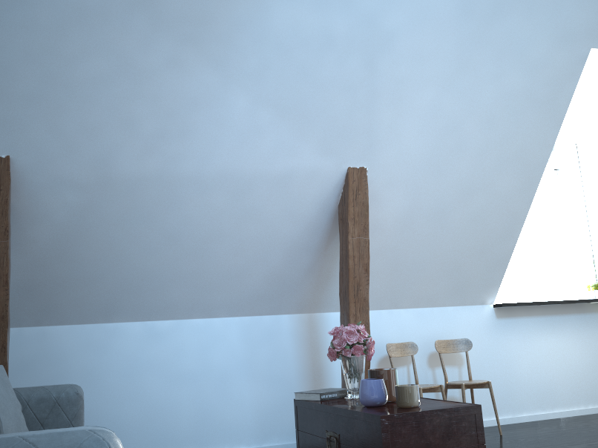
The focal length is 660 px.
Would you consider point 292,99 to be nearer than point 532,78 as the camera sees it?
Yes

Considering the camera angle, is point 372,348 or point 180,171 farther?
point 180,171

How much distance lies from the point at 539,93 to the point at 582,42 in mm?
424

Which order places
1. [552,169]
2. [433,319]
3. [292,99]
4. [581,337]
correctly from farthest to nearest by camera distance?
1. [552,169]
2. [581,337]
3. [433,319]
4. [292,99]

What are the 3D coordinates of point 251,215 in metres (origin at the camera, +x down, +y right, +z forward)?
(-0.06, -0.31, 4.33)

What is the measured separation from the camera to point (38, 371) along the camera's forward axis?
4.22m

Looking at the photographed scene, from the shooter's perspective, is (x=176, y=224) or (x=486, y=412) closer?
(x=176, y=224)

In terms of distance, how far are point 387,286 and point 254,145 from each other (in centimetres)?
166

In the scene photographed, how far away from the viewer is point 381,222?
15.4 feet

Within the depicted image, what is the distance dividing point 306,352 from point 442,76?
2.18 metres

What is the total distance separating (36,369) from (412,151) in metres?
2.85

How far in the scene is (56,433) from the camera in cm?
138

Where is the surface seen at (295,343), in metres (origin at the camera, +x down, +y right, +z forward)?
(0.88, -0.03, 4.85)

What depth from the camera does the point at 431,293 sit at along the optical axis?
5205mm

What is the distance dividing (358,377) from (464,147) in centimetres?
214

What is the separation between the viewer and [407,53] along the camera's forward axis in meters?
4.07

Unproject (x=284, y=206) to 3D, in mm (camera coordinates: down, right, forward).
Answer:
(-116, -97, 4372)

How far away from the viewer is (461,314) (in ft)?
17.6

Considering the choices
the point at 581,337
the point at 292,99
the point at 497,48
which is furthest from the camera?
the point at 581,337

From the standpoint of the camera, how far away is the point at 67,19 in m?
3.38

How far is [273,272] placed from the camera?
15.2 ft

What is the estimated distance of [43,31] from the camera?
3369 mm

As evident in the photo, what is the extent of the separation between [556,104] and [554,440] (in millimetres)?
2298
